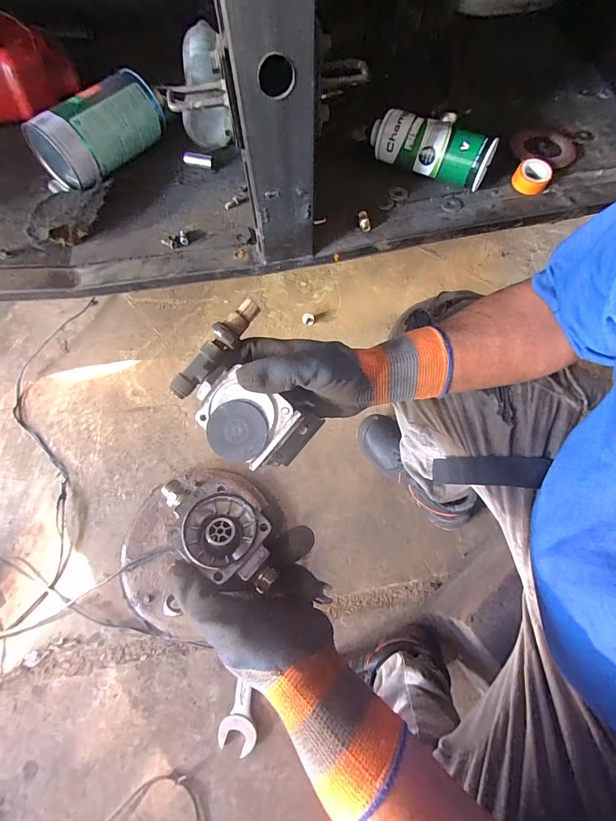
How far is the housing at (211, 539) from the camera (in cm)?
28.0
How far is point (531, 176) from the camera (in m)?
0.514
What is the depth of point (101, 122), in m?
0.489
